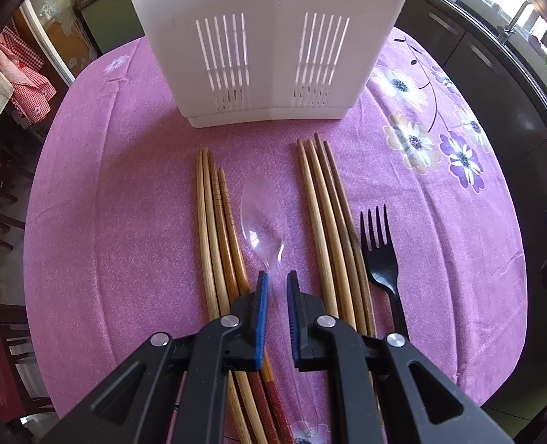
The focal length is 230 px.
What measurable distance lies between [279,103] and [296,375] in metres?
0.186

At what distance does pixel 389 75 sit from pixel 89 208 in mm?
336

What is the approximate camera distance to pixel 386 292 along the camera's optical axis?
0.436 ft

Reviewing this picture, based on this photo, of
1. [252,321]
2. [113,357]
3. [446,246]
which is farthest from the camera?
[446,246]

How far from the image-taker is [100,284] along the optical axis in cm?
13.0

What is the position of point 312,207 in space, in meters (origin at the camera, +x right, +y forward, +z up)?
(0.025, 0.144, 0.010)

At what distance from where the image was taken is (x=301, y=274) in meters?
0.138

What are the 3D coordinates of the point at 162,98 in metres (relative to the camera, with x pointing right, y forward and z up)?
(-0.109, 0.176, 0.120)

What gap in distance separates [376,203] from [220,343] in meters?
0.137

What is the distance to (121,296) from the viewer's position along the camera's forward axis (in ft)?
0.424

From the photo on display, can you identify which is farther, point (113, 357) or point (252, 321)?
point (113, 357)

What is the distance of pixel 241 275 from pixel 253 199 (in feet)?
0.166

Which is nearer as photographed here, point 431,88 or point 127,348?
point 127,348

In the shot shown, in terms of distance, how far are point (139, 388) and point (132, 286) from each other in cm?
11.0

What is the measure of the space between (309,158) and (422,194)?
9.9cm

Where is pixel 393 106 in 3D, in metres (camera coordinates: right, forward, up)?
(0.119, 0.179, 0.115)

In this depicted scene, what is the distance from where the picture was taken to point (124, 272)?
0.134 metres

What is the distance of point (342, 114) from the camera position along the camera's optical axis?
161 mm

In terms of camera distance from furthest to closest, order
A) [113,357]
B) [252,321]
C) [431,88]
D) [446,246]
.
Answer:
[431,88] → [446,246] → [113,357] → [252,321]

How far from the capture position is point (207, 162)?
0.505 feet

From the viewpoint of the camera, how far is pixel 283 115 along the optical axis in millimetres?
160

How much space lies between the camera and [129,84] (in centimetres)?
18.5

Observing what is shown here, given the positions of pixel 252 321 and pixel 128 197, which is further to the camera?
pixel 128 197
